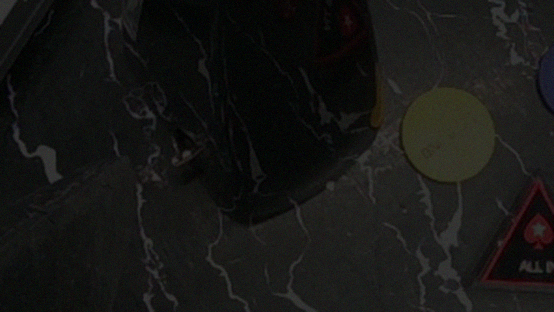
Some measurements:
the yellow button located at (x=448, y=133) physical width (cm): 4.9
